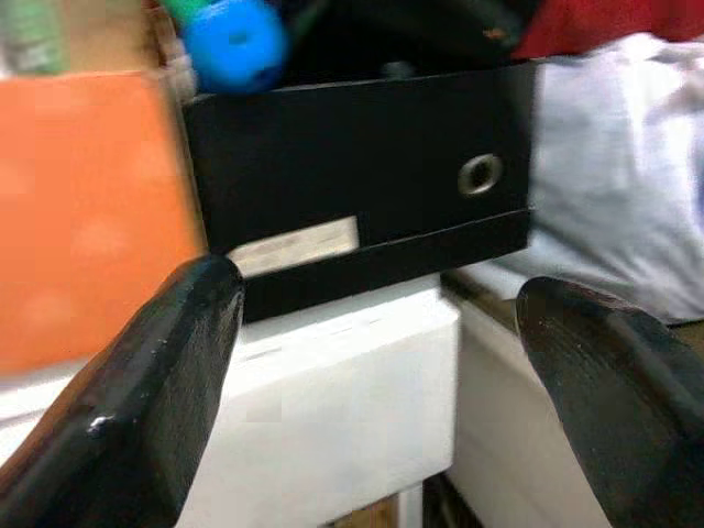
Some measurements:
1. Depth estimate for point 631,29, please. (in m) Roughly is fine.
about 0.34 metres
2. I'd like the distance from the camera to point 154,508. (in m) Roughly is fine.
about 0.06 metres
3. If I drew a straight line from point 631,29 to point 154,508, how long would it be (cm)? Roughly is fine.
about 42 centimetres
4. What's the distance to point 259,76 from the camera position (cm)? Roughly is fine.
about 18 centimetres
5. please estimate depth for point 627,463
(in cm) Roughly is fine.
about 7 centimetres
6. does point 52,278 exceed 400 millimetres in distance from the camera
no
